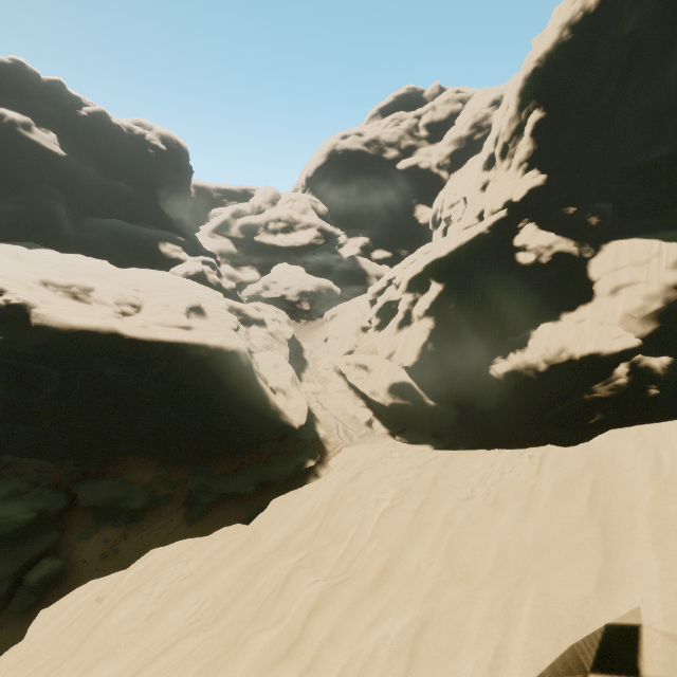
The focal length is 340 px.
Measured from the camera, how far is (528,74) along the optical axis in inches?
1232

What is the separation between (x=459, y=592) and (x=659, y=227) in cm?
3570

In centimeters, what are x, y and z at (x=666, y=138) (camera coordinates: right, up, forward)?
(2959, 1806, 3050)

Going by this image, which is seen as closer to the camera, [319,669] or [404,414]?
[319,669]

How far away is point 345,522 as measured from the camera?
1023cm

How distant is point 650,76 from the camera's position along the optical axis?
27.7m

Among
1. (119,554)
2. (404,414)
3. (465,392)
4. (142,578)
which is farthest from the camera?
(404,414)

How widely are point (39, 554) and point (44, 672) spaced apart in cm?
1707

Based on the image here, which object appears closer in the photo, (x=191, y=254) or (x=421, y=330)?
(x=421, y=330)

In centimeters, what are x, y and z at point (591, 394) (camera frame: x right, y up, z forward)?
(1790, -392, 2392)

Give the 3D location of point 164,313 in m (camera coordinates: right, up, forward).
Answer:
(-14.10, 2.01, 27.44)

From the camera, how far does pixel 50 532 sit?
22.0 metres

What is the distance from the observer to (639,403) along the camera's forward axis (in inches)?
902

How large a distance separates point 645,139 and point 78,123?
77.8 m

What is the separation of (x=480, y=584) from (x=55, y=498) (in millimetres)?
28065

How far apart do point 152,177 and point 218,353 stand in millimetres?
52844

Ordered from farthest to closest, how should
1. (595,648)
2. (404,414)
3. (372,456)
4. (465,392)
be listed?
(404,414)
(465,392)
(372,456)
(595,648)

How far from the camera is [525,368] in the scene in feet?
88.9

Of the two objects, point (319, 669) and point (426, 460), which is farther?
point (426, 460)

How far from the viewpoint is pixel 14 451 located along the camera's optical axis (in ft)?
72.0

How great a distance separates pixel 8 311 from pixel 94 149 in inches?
2095

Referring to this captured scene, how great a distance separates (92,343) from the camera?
72.6 feet

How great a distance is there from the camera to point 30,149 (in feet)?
146
